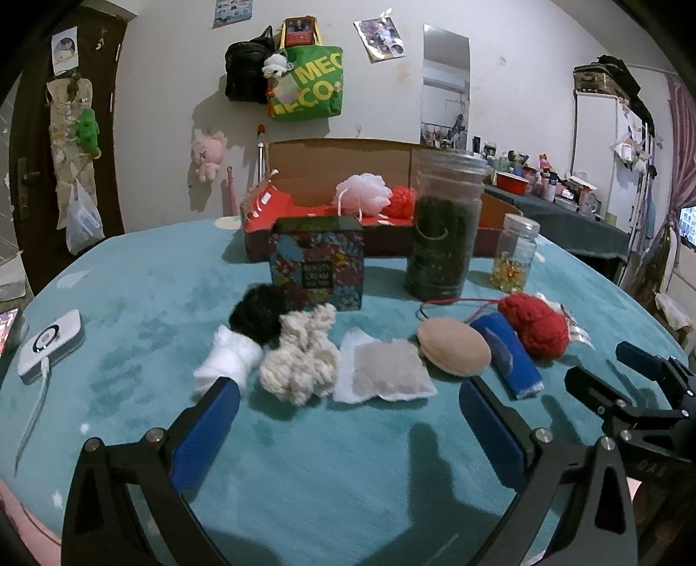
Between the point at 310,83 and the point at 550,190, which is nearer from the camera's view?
the point at 310,83

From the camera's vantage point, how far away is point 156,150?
0.963 metres

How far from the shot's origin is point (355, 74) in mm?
944

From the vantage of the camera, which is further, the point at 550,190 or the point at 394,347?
the point at 550,190

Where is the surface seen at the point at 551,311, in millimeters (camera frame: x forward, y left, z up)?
(156, -150, -7)

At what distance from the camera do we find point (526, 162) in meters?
1.179

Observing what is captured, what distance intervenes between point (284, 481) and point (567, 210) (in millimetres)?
1377

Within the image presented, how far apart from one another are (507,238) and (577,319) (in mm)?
117

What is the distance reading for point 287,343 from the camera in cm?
14.6

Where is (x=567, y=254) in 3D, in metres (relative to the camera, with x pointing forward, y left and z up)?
(0.375, -0.415, 0.091)

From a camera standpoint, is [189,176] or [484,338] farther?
[189,176]

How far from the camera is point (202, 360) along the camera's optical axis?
0.494ft

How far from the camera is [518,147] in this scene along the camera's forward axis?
1204 millimetres

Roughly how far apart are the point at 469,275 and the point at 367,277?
4.54 inches

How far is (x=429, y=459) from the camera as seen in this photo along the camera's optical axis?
104 mm

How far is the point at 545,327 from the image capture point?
0.490 feet

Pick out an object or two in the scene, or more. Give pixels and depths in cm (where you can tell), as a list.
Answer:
- cardboard box (348, 170)
- black pompom (257, 316): 15.2 cm
- patterned box (318, 266): 18.4 cm
- pink puff (363, 194): 39.7 cm
- cable (45, 372)
- red puff (400, 203): 42.9 cm

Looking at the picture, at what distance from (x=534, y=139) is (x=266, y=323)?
1938mm
